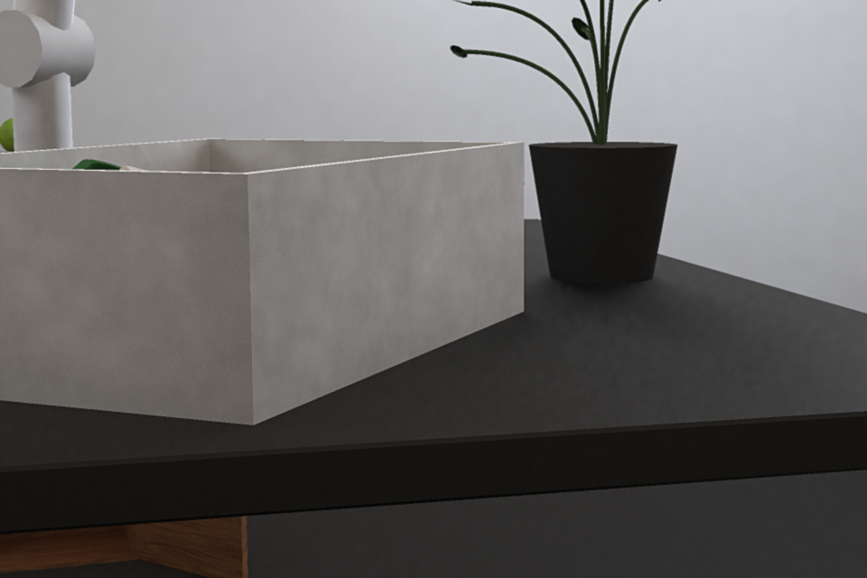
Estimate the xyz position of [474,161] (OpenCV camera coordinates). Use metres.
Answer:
(0.026, -0.082, 0.953)

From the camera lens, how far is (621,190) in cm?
117.3

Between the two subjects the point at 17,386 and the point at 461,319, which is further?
the point at 461,319

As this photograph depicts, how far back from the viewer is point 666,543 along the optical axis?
3.071 metres

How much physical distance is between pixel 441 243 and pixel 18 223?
0.880ft

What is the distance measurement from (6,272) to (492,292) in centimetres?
35.2

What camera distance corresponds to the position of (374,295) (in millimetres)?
825

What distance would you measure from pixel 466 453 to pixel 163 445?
0.138 metres

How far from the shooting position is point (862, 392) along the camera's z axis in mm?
775

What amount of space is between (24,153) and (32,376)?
224mm

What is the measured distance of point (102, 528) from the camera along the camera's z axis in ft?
10.355

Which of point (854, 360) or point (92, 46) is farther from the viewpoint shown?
point (92, 46)

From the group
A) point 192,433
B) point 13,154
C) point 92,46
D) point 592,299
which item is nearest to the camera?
point 192,433

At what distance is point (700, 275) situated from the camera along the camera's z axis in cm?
124.1

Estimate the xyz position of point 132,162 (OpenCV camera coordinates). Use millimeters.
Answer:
(-212, -89, 1040)

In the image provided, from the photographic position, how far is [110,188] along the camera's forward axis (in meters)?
0.723

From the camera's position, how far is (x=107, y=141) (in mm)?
3964

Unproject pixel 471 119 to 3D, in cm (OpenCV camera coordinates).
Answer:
(11.1, -48.8, 426.3)

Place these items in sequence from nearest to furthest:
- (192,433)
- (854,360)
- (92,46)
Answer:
(192,433), (854,360), (92,46)

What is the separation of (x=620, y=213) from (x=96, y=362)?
0.550 metres

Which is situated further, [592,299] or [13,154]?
[592,299]

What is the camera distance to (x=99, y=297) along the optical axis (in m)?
0.734

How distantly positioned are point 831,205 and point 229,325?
4.182 m
